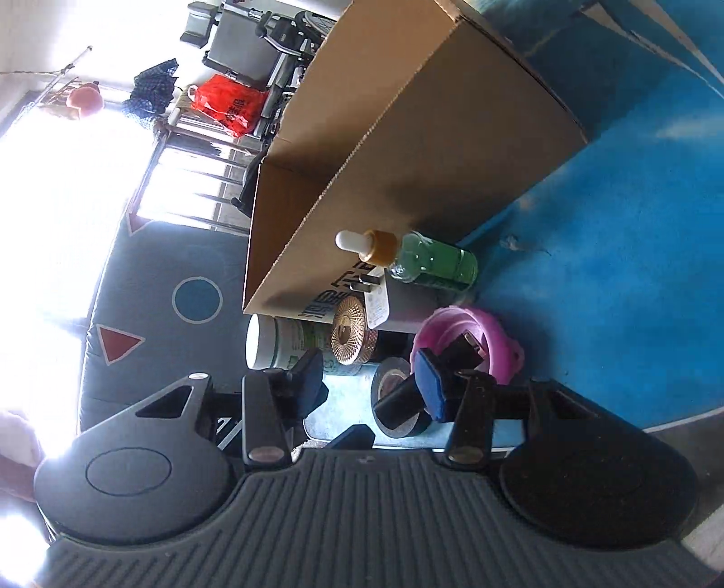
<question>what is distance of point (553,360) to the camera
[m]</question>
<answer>0.165m</answer>
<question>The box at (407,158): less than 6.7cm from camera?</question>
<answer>Nope</answer>
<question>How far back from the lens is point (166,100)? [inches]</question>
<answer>51.5in</answer>
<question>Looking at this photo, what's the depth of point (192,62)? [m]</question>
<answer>1.561m</answer>
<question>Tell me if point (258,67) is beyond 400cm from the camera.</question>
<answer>Nope</answer>
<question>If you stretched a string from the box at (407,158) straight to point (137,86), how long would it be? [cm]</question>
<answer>167.3cm</answer>
